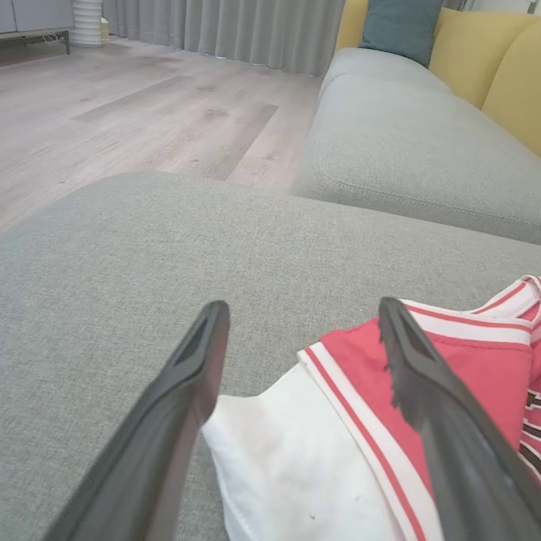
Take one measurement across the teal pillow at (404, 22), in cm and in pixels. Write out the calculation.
Actual size ≈ 42.9 cm
Opposite edges: (367, 14), (435, 29)
Apparent size = √((435 − 367)² + (29 − 14)²) = 70 px
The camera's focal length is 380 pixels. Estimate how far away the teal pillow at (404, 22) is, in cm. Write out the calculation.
Depth = focal length × actual size ÷ apparent size = 380 × 42.9 ÷ 70 = 232.9 cm
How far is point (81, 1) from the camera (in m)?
2.506
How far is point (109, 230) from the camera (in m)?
0.318
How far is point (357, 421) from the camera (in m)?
0.198
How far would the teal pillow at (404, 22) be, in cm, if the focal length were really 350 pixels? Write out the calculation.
Depth = focal length × actual size ÷ apparent size = 350 × 42.9 ÷ 70 = 214.5 cm
